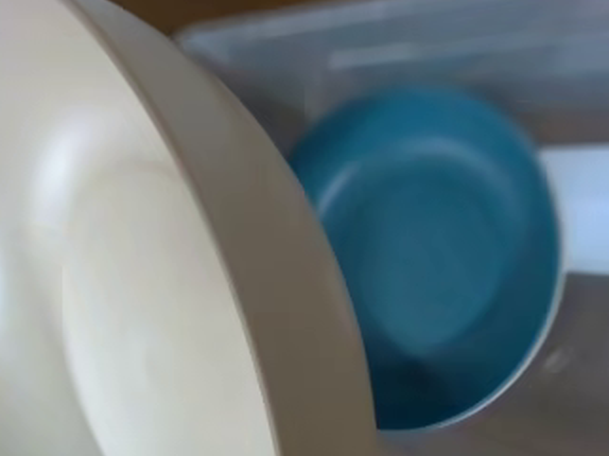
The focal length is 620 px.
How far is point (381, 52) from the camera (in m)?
0.434
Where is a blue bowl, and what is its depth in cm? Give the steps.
Position in the image: (415, 167)
Opposite edges: (391, 89), (494, 397)
Span in pixels = √((494 − 391)² + (397 − 89)²) = 325 px
True span ≈ 19.1 cm
Depth = focal length × true span / span in pixels = 620 × 19.1 / 325 = 36.4 cm
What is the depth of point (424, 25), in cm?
41.4
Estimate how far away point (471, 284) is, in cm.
38.0
